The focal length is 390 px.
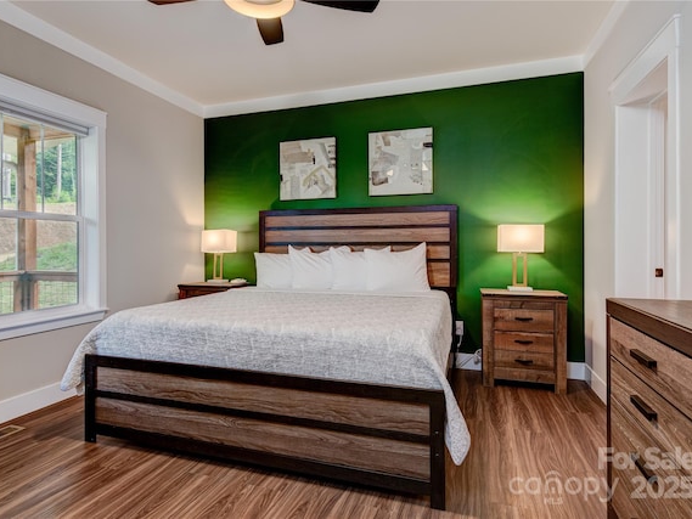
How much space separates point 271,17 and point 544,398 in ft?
10.3

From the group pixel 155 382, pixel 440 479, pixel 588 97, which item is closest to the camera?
pixel 440 479

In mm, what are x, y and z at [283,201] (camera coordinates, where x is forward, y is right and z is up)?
(4208, -678, 635)

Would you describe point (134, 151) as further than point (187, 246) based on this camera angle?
No

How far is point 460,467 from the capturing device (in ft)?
6.50

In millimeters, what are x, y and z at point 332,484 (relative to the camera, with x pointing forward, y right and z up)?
(1828, -65, -1057)

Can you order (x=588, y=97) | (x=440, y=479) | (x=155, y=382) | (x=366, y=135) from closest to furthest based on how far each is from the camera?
(x=440, y=479)
(x=155, y=382)
(x=588, y=97)
(x=366, y=135)

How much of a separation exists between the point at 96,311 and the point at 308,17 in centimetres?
279

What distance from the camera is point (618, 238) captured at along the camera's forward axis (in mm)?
2637

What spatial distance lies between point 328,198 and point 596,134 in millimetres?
2361

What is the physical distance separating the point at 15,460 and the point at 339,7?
9.86 feet

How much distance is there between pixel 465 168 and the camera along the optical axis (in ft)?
12.1

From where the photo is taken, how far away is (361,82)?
3.84 m

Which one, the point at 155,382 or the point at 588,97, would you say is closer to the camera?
the point at 155,382

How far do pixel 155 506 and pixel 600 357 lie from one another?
10.1 feet

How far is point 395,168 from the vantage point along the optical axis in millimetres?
3835

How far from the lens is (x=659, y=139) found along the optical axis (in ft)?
8.37

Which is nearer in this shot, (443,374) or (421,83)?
(443,374)

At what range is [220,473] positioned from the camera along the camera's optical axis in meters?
1.92

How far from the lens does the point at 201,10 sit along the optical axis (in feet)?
8.46

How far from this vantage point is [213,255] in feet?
14.6

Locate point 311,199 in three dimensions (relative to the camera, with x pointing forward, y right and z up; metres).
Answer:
(4.12, -0.37, 0.63)

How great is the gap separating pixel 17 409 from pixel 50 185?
1.61 m
